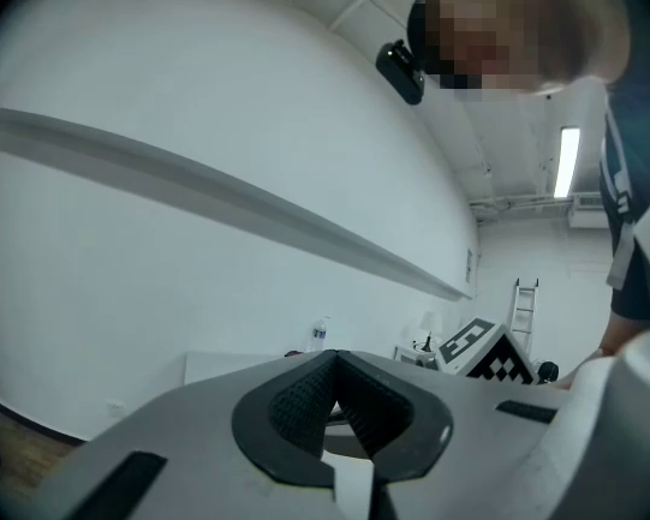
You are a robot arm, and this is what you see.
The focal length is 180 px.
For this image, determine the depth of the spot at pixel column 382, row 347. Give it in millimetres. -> The spot at pixel column 382, row 347 sits about 1272 mm away.
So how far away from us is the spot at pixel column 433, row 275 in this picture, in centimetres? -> 150.6 cm.
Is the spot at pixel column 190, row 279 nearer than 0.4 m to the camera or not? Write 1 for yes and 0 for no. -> 0
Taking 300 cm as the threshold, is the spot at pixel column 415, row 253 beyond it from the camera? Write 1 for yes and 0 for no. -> 0
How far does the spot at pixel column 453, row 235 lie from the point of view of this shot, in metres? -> That's 1.934 m.
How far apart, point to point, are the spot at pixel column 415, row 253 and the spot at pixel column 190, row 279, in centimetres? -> ~137.1 cm
